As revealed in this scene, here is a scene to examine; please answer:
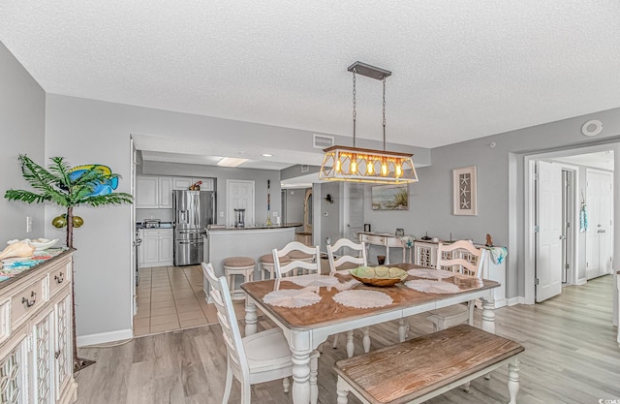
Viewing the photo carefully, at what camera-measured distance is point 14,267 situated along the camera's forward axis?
4.73 ft

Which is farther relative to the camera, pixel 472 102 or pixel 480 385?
pixel 472 102

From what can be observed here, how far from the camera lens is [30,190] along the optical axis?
97.9 inches

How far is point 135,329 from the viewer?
11.0ft

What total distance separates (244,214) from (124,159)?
4774 mm

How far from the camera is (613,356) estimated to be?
2.76 meters

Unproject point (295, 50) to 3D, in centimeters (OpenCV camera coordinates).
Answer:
(-10, -103, 209)

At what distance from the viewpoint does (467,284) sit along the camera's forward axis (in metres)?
2.41

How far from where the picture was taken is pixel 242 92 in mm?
2850

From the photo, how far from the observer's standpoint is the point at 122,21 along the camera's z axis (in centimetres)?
175

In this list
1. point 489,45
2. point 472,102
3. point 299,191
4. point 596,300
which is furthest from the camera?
point 299,191

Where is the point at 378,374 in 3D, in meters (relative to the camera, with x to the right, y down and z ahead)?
(0.36, 0.91, 1.62)

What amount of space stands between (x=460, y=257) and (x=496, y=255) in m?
0.43

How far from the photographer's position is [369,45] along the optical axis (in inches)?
79.2

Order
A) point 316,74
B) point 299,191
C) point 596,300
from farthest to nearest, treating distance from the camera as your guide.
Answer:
point 299,191, point 596,300, point 316,74

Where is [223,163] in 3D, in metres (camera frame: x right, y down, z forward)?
(-1.90, -0.85, 6.75)

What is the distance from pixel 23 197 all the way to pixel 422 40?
287 centimetres

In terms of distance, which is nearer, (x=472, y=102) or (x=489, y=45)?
(x=489, y=45)

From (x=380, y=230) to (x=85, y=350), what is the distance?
5301 mm

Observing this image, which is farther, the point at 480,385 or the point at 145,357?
the point at 145,357

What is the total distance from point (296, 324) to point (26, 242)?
162cm

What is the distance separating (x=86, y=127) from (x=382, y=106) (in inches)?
115

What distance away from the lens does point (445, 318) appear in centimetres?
247
